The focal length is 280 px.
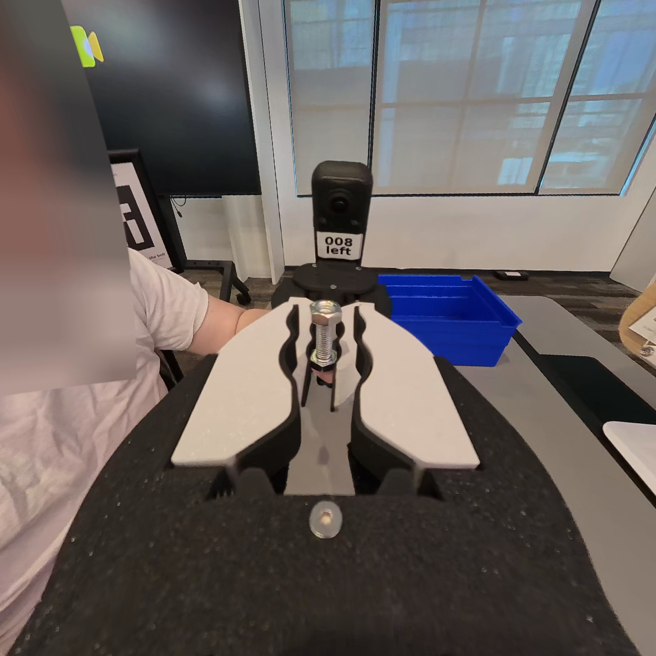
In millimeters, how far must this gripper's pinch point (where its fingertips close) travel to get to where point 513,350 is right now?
549

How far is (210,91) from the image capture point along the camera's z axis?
4.313ft

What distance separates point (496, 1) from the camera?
2018 mm

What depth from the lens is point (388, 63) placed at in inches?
88.08

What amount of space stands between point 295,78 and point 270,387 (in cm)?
312.2

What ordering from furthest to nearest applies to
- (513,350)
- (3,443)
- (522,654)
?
1. (513,350)
2. (3,443)
3. (522,654)

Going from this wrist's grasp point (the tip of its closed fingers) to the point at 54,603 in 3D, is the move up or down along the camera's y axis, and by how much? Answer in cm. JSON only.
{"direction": "down", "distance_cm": 5.2}

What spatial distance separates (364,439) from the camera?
7.0 centimetres

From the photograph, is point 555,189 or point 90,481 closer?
point 90,481

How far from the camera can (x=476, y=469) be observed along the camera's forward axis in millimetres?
61

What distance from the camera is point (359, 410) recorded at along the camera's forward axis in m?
0.07

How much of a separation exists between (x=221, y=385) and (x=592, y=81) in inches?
140.17

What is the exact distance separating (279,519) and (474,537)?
0.03 m

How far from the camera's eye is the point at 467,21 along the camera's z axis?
208.2 cm

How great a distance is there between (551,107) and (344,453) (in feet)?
10.84

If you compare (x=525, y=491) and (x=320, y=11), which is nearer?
(x=525, y=491)

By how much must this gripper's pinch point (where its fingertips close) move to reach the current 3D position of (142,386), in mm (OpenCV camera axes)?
(-254, 91, 235)

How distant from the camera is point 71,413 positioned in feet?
0.98

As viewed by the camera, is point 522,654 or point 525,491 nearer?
point 522,654

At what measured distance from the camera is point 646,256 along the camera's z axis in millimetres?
2436

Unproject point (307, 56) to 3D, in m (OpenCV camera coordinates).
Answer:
(-0.167, -2.233, 2.264)

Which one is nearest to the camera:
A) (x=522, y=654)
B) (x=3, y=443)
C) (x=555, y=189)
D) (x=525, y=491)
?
(x=522, y=654)

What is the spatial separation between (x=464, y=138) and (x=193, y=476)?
10.397ft

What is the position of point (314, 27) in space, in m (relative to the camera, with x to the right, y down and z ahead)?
(-0.107, -2.373, 2.176)

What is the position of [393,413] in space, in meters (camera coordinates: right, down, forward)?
(0.017, 0.023, 0.073)

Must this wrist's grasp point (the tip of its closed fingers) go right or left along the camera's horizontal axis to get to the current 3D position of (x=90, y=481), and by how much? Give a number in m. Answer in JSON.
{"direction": "left", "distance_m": 0.263}

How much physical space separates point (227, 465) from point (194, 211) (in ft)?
10.95
